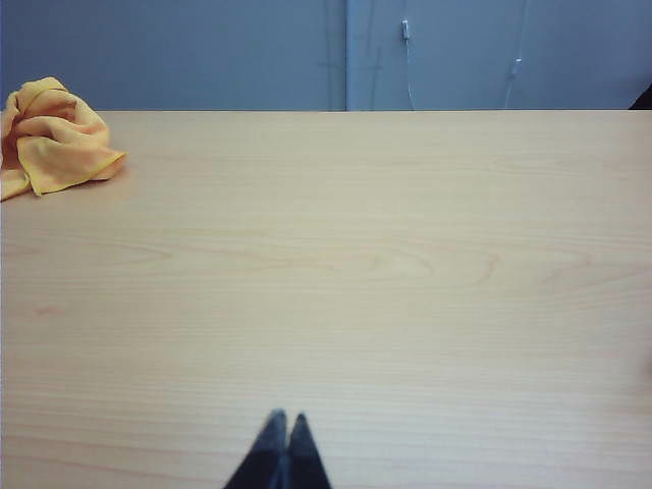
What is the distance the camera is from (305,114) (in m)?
0.672

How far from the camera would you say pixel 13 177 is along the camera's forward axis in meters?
0.480

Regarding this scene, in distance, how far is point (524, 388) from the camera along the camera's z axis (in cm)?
26.2

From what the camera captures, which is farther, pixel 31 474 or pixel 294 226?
pixel 294 226

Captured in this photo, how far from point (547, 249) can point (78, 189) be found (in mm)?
453

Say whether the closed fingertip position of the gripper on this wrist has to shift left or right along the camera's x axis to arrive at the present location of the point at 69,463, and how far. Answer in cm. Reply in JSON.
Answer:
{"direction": "left", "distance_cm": 12.2}

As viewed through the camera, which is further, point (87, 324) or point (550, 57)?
point (550, 57)

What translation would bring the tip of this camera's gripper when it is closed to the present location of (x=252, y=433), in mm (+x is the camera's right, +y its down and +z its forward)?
(-34, 60, 147)

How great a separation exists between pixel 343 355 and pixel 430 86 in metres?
1.670

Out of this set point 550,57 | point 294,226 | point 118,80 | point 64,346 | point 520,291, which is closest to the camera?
point 64,346

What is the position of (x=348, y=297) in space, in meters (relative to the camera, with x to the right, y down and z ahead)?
(0.010, 0.037, 0.329)

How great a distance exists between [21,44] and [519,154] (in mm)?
1997

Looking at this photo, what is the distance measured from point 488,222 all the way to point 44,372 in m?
0.352

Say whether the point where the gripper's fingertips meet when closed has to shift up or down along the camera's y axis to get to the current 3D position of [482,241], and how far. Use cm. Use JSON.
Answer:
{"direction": "up", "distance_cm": 4.1}

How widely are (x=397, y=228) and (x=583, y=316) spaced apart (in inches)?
6.24

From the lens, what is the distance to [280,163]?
528 millimetres

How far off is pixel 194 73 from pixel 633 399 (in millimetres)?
1860

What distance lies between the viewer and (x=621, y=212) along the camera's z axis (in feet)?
1.382

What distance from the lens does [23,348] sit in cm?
29.5

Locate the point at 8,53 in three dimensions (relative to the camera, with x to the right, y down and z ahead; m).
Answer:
(-1.270, -0.750, 1.796)

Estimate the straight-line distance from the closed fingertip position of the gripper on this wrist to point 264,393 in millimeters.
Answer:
176

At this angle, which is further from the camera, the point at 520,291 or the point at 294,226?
the point at 294,226

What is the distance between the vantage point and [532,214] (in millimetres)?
422

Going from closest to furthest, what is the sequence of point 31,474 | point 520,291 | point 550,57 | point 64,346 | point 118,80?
point 31,474
point 64,346
point 520,291
point 550,57
point 118,80

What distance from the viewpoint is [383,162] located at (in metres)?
0.525

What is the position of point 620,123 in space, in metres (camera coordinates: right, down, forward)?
(0.379, -0.162, 0.615)

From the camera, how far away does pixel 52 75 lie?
1.839m
